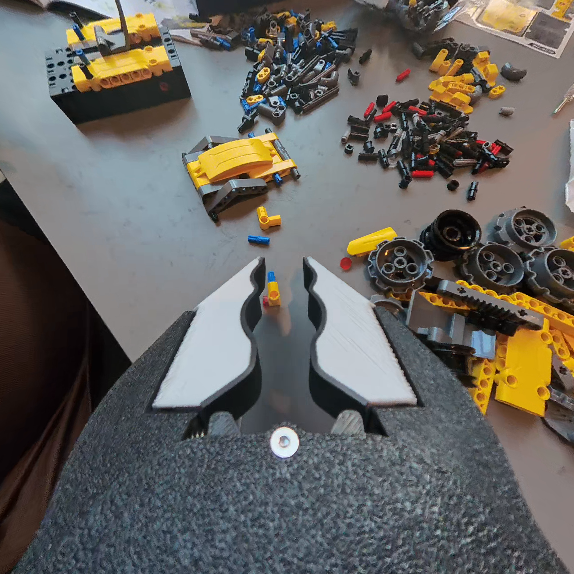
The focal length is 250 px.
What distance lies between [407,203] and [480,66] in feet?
0.602

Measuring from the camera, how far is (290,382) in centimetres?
15.1

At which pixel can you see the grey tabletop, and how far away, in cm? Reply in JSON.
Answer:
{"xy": [120, 188], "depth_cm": 19.5}

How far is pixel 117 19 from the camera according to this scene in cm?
20.7

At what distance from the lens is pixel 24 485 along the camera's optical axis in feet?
0.604

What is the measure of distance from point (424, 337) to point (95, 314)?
0.985 ft

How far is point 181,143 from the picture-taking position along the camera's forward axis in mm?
210

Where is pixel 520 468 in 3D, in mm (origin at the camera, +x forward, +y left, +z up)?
(138, -130, -101)

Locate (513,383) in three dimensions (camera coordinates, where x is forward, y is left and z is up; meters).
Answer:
(0.138, -0.127, -0.054)

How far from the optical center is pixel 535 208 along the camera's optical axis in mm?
191

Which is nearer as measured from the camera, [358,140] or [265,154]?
[265,154]

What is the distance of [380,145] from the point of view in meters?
0.211

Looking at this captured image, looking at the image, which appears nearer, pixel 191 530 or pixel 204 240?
pixel 191 530

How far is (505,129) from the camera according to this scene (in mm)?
216

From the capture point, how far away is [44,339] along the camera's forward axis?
0.670 feet

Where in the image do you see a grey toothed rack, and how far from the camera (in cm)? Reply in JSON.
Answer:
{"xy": [488, 301], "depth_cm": 14.7}

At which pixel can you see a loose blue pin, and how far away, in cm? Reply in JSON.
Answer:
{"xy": [258, 239], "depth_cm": 17.6}

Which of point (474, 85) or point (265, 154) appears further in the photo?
point (474, 85)

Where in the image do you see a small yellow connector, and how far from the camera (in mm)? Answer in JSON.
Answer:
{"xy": [273, 293], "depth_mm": 158}

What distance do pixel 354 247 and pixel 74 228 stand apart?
0.207 m

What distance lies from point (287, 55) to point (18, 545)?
17.90 inches
